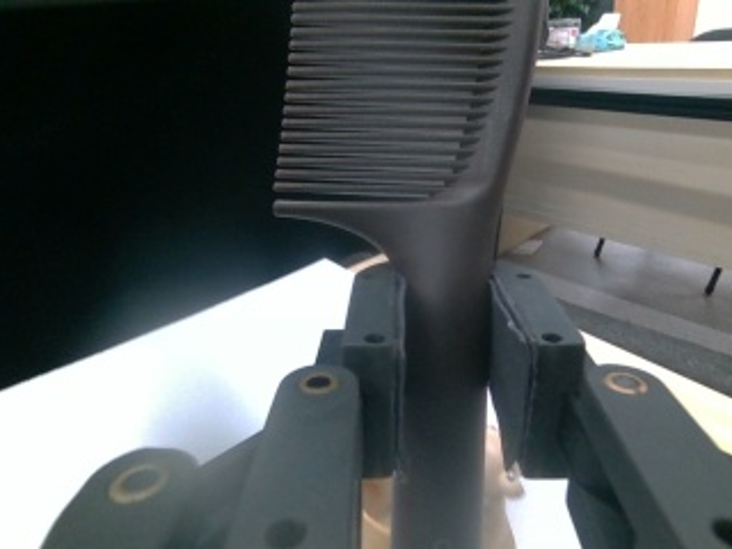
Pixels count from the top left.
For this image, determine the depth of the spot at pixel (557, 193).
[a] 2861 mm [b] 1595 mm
b
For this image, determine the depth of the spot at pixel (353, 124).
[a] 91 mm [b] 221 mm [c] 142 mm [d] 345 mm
a
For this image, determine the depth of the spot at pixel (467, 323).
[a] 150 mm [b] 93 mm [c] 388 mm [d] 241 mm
b
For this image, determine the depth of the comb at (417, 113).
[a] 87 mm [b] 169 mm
a
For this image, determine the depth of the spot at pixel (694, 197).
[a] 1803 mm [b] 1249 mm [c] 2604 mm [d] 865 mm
b
